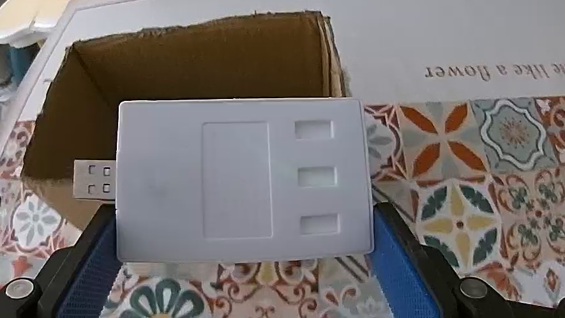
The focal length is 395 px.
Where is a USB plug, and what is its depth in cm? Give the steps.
Pixel: (94, 180)
Endpoints: (93, 200), (94, 159)
Apparent size = √((94 - 93)² + (200 - 159)²) = 41 px
Actual size ≈ 1.2 cm
Depth = focal length · actual size / apparent size = 395 · 1.2 / 41 = 11.6 cm
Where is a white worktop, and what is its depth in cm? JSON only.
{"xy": [525, 27], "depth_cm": 46.3}
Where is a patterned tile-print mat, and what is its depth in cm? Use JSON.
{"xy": [559, 180], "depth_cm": 31.6}
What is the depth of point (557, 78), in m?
0.396
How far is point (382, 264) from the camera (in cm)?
10.1
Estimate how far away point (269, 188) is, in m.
0.109
